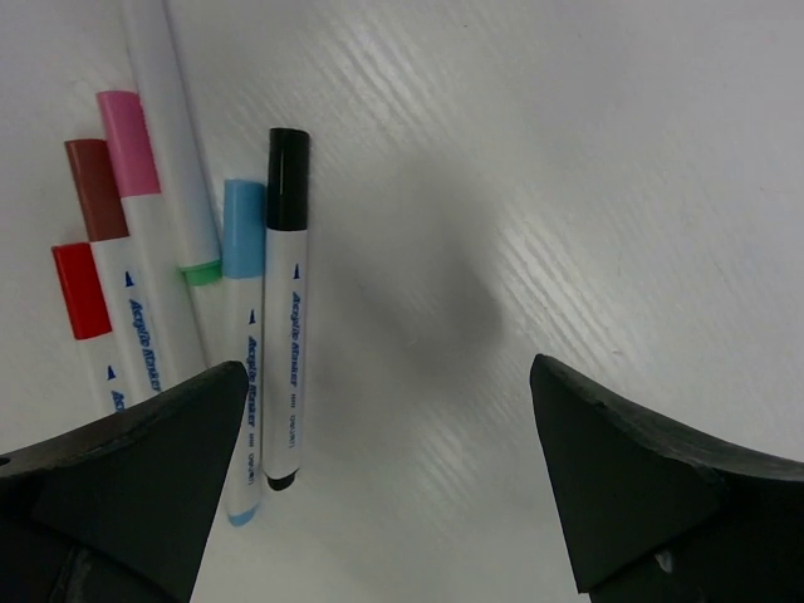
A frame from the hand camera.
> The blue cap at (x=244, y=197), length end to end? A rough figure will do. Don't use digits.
Three centimetres
